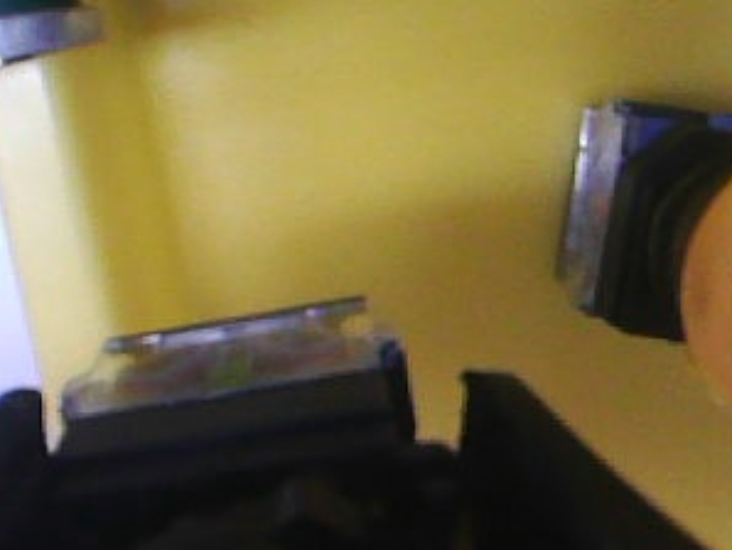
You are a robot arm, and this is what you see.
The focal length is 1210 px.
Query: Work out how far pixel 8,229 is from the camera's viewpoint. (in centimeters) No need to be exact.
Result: Maybe 19 centimeters.
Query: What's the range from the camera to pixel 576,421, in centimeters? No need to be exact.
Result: Pixel 576,421 sits about 23 centimeters away.
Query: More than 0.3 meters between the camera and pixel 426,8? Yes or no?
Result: no
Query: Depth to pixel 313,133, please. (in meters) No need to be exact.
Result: Depth: 0.22 meters.
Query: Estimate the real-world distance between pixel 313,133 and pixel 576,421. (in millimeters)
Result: I'd say 71 millimeters.
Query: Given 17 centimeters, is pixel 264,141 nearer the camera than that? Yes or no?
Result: no
